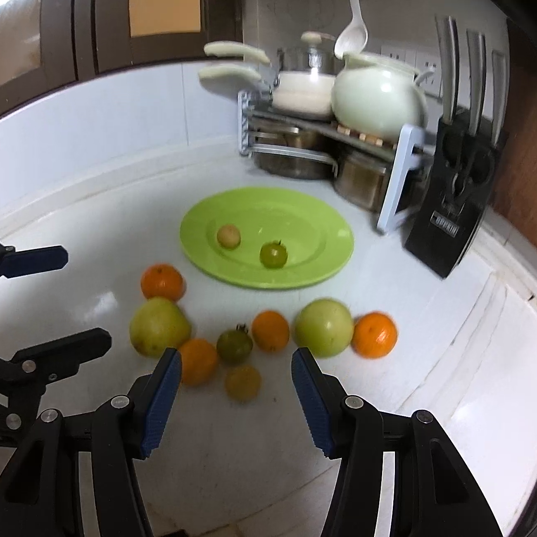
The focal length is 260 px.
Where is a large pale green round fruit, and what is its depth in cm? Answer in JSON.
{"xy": [326, 325], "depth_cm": 18.3}
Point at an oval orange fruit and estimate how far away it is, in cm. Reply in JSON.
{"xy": [376, 334], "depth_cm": 18.1}
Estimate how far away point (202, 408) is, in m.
0.177
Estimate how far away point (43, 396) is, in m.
0.171
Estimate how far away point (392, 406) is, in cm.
16.6
